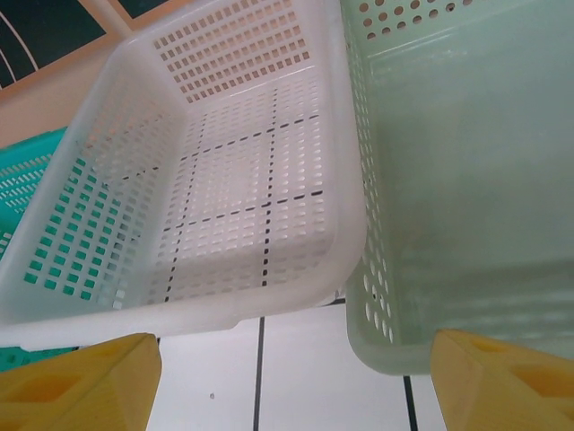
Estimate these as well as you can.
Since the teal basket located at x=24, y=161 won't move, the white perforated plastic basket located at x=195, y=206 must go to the left in the image to meet it.
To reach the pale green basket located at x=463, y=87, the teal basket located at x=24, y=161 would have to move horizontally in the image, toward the right.
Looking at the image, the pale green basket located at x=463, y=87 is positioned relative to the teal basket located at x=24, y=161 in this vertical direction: up.
